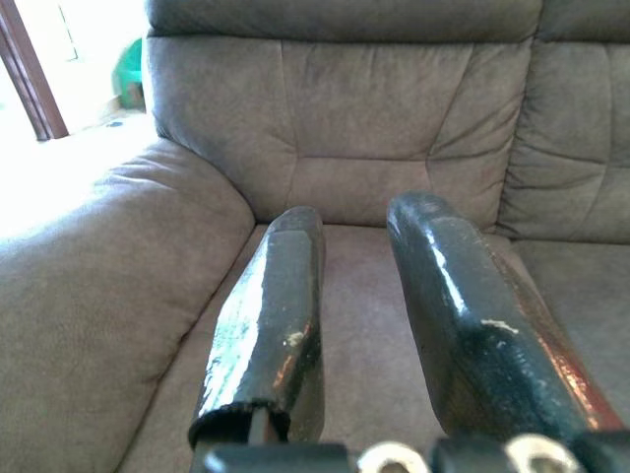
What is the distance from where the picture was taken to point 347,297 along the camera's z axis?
0.540m

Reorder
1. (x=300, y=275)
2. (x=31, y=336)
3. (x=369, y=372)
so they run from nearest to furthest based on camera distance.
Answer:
(x=300, y=275)
(x=31, y=336)
(x=369, y=372)

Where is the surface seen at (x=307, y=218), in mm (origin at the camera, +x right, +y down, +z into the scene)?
(-2, -2, 83)

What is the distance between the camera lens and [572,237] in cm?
68.4

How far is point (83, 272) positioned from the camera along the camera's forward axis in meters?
0.432

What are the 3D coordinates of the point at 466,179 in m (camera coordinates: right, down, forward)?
(0.263, -0.083, 0.687)

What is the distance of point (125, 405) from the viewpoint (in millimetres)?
387

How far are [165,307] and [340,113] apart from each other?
0.413 m

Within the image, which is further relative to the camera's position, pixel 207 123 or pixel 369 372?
pixel 207 123

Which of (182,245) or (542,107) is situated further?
(542,107)

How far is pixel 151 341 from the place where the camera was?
0.439 m

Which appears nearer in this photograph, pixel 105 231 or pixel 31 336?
pixel 31 336

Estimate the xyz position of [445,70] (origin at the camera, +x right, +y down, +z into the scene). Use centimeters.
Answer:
(21.3, -25.8, 64.6)

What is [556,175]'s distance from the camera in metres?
0.668

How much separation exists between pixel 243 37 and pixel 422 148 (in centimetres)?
36.0

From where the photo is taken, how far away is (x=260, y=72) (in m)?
0.667

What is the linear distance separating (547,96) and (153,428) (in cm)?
73.8

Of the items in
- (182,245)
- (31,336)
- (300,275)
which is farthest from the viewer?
(182,245)

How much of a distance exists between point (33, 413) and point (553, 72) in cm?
81.0

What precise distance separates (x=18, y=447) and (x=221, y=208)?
41.7cm

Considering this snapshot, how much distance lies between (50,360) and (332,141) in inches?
19.70

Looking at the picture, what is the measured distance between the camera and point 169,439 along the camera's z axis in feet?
1.309

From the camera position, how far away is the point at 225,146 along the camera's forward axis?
2.279ft
